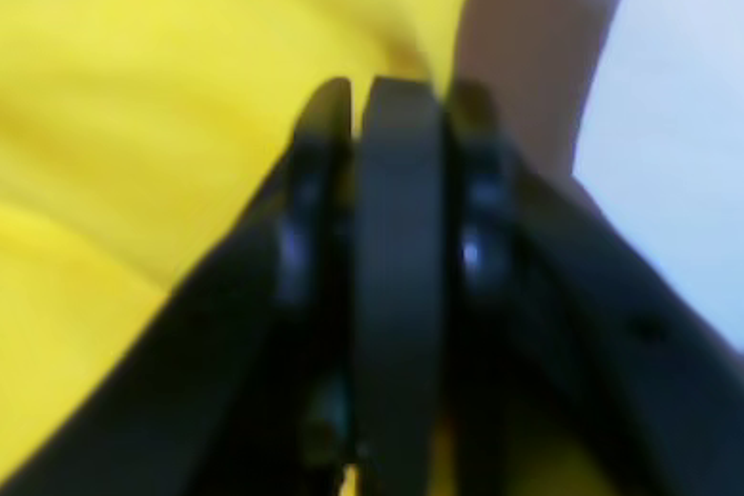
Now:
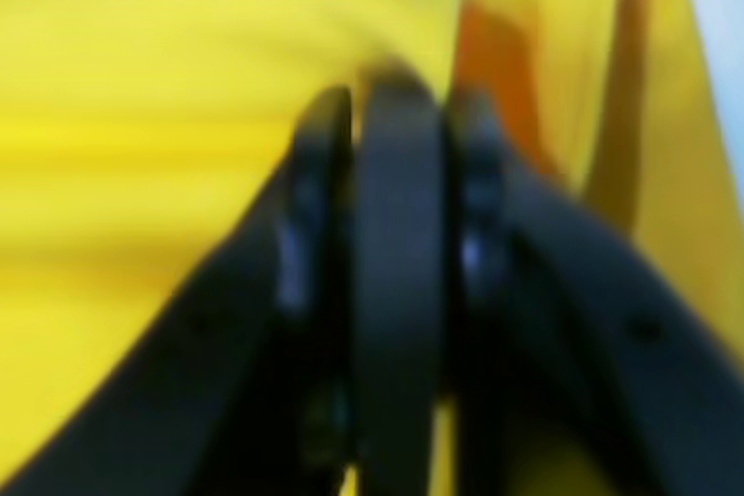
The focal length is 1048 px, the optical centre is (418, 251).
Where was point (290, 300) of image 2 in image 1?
on the gripper
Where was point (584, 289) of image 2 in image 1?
on the gripper
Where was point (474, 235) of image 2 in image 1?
on the gripper
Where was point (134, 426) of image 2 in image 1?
on the gripper
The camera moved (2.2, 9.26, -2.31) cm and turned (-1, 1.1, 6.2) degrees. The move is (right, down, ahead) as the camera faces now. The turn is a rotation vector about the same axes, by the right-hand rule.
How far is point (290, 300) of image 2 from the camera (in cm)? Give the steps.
Same point in image 1: it moves with the camera, so can't triangulate
Depth by eye ≈ 8.9 cm
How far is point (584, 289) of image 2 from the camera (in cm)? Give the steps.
Same point in image 1: it moves with the camera, so can't triangulate
Depth by eye ≈ 8.8 cm
